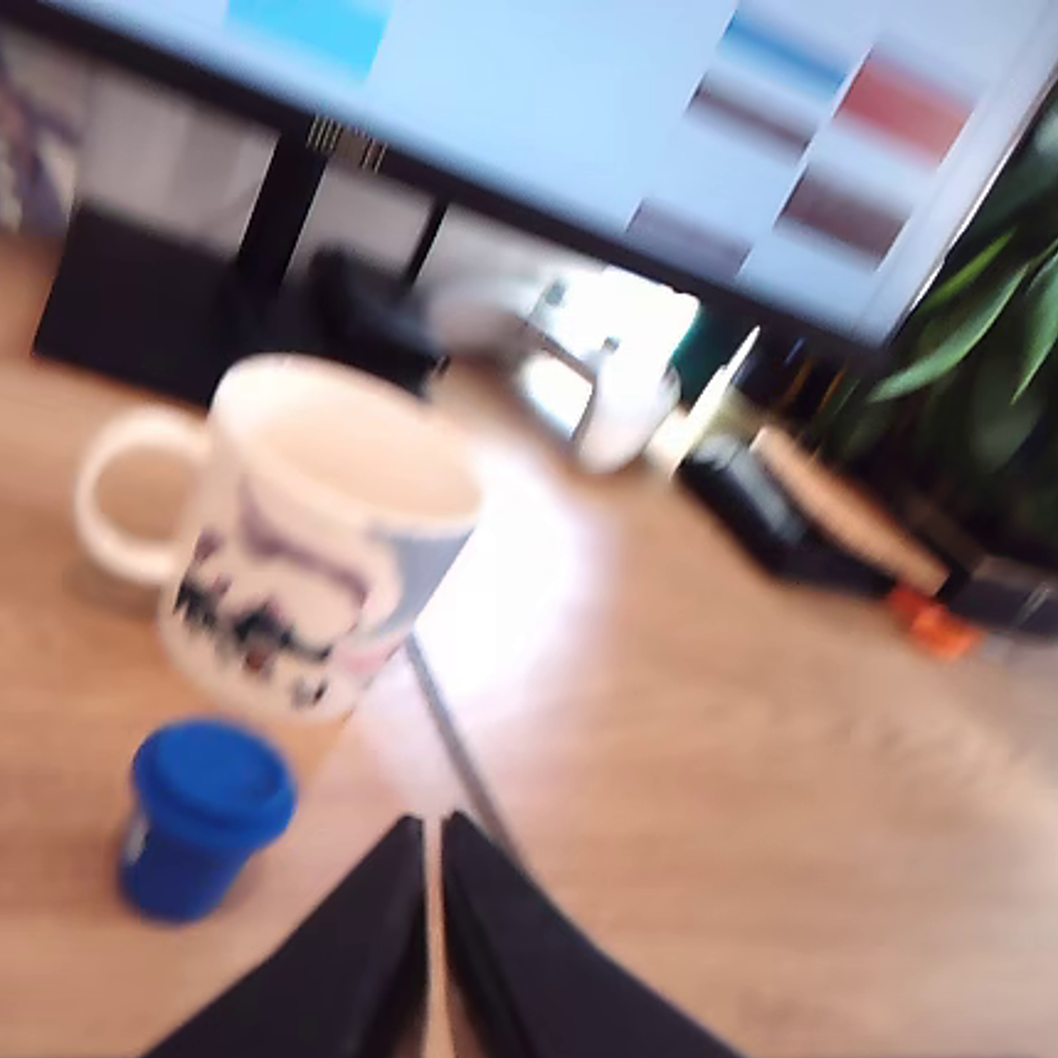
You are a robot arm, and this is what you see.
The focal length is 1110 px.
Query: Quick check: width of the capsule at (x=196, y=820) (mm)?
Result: around 32 mm
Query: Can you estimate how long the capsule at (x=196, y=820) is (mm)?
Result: around 46 mm
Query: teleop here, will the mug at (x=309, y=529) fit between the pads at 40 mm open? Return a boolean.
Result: false
